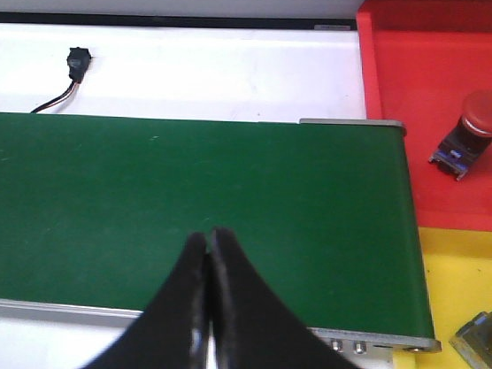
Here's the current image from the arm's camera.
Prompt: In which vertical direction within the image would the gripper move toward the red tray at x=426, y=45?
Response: up

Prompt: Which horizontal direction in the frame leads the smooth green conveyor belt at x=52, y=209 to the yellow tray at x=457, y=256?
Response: right

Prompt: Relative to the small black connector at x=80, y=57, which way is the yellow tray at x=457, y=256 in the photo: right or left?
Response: right

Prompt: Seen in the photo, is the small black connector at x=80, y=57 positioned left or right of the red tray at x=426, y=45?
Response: left

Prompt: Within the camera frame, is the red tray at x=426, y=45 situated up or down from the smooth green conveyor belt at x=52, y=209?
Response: up

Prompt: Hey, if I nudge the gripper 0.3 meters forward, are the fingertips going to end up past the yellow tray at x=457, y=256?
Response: yes

